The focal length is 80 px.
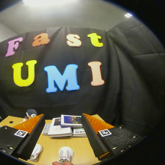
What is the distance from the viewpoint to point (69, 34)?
80.7 cm

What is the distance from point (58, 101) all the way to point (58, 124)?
1.027 ft

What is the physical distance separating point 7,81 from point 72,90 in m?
0.838

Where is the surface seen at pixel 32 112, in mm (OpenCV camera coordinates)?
(-411, 298, 483)

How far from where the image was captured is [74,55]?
31.56 inches

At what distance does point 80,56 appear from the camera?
0.814m

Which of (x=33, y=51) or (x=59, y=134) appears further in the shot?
(x=33, y=51)

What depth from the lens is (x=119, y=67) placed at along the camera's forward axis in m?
0.843

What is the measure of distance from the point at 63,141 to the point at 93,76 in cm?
76.6

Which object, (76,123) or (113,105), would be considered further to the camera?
(113,105)

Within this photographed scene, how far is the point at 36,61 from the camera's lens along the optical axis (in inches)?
27.65

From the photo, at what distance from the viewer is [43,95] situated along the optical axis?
70.3 centimetres

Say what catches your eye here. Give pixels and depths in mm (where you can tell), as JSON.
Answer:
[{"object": "wooden worktop", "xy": [52, 144]}, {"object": "small penguin toy", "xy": [31, 113], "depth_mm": 473}]

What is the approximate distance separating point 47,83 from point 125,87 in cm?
87.5

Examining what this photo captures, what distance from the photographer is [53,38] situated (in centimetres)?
75.8

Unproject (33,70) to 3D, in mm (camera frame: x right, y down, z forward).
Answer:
(-530, -158, 686)

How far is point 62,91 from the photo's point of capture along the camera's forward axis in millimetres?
752
